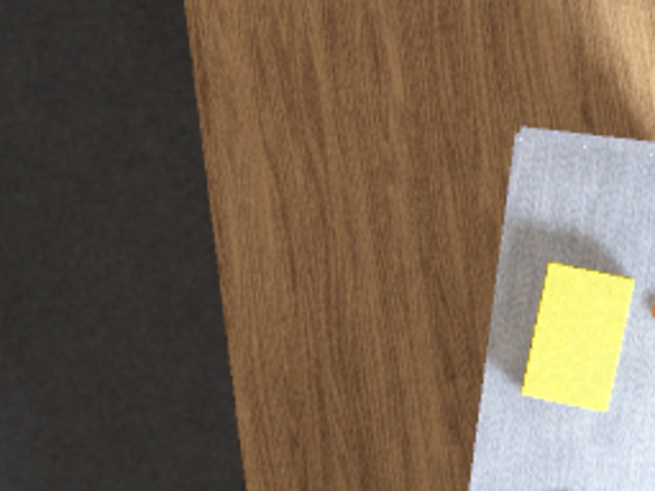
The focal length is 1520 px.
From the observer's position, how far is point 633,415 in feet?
3.84

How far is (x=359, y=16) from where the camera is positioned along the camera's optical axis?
1727 mm

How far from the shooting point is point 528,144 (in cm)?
120.2

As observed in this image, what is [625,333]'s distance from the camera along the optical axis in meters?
1.18

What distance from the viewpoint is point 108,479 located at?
2.54 meters

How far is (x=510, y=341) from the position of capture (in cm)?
119.3

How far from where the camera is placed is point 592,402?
1.14 m

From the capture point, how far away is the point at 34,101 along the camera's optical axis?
2.62 metres

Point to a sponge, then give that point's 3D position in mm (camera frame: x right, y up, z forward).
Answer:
(576,336), at (190, -69, 1148)
